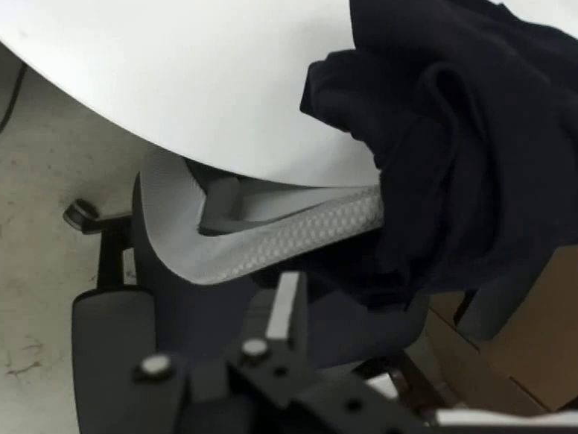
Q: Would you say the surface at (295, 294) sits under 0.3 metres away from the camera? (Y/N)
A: Y
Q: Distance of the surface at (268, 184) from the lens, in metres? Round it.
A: About 0.57 metres from the camera.
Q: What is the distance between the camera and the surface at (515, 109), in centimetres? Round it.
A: 22 centimetres from the camera.
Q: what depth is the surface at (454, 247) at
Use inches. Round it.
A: 9 inches.
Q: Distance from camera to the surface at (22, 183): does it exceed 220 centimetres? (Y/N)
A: N
